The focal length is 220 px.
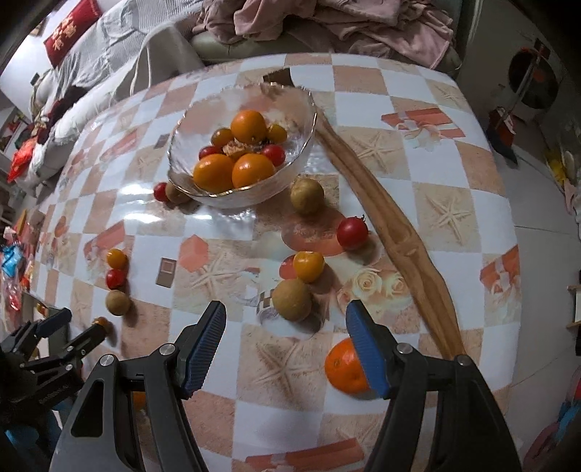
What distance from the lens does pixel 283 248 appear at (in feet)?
0.550

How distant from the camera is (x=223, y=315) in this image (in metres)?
0.114

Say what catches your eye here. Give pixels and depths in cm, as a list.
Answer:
- brown fruit (292, 300): 13.5 cm
- orange (343, 369): 11.1 cm
- long wooden strip (385, 225): 14.9 cm
- yellow tomato (309, 266): 14.2 cm
- bowl (189, 145): 17.7 cm

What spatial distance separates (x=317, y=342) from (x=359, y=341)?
58 mm

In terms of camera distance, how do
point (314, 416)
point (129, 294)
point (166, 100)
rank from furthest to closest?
point (166, 100), point (129, 294), point (314, 416)

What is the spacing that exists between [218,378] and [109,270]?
0.149 meters

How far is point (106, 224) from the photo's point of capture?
21.0 centimetres

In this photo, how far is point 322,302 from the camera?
0.152 m

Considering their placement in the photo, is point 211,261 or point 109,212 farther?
point 109,212

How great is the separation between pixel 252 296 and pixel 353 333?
3.26 inches

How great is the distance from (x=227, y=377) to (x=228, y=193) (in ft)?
0.436

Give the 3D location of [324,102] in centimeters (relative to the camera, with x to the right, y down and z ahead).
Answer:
(4.4, -16.0, 20.7)

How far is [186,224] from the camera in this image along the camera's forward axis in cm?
18.8

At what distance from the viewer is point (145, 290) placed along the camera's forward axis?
0.578ft

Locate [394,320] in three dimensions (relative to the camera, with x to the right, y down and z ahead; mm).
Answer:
(78, 52, 140)

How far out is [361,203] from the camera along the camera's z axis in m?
0.165

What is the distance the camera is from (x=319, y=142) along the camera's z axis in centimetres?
18.6

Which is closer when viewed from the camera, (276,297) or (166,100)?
(276,297)
